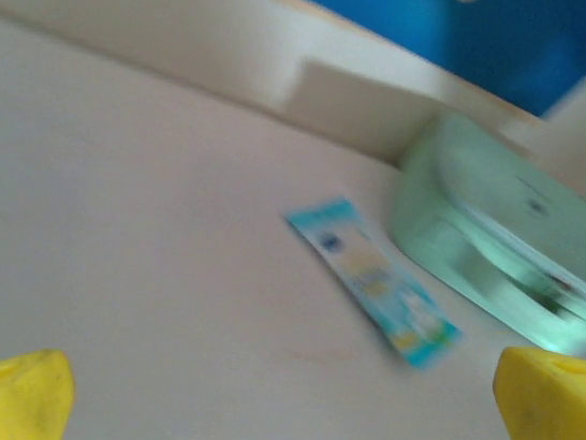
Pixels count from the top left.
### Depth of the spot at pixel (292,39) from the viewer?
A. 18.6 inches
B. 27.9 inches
A. 18.6 inches

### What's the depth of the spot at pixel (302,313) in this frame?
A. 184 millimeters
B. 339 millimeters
B. 339 millimeters

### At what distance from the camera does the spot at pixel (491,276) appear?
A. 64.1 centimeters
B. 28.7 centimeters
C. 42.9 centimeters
C. 42.9 centimeters

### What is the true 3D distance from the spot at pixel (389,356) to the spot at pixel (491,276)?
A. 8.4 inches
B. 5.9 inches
B. 5.9 inches

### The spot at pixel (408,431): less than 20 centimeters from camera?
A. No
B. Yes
A. No

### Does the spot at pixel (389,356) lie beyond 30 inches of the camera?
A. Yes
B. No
B. No

